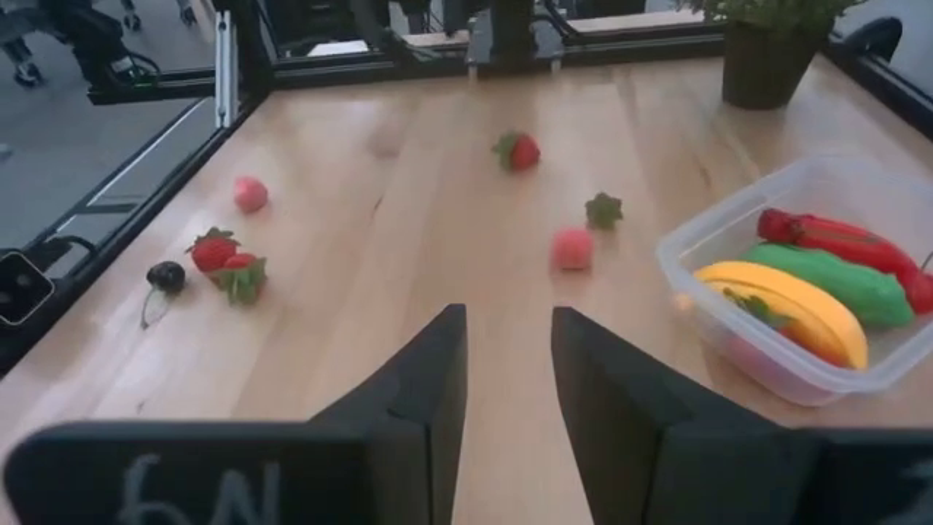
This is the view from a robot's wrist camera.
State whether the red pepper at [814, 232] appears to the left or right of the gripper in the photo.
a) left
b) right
b) right
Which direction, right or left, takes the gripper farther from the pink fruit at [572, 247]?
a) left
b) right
a) left
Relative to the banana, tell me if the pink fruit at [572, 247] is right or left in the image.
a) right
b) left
b) left
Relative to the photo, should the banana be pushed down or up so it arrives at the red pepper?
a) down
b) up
b) up
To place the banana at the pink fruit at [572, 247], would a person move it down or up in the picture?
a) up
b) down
a) up
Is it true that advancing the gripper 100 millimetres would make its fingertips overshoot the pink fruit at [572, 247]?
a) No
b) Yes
a) No
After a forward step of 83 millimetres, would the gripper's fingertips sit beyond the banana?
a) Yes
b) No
b) No
